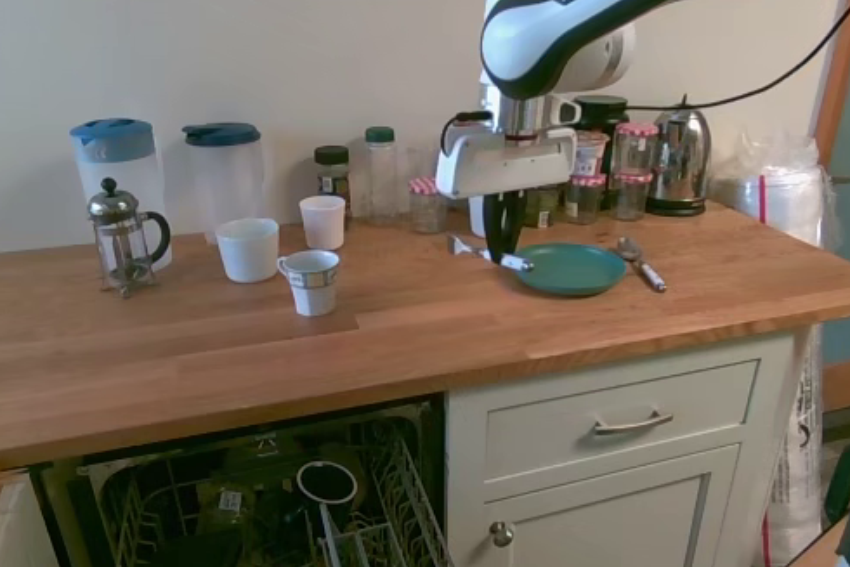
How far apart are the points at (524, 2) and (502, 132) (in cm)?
19.3
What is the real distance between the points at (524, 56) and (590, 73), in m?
0.090
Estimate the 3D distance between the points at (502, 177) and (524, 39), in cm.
22.0
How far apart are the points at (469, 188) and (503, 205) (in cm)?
7.1
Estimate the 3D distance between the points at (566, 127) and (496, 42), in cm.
22.8
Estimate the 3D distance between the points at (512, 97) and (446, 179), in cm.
14.9
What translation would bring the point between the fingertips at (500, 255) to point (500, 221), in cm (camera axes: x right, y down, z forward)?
-0.4, -4.2, -3.7
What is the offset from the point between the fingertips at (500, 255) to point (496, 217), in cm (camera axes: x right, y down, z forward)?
-0.9, -4.6, -4.2
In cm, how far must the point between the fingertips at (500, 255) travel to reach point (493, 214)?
6.7
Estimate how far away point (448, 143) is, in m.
0.802
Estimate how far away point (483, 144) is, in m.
0.813
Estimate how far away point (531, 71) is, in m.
0.659
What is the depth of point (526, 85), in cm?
67.2
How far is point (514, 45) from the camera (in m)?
0.658
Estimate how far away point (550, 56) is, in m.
0.645
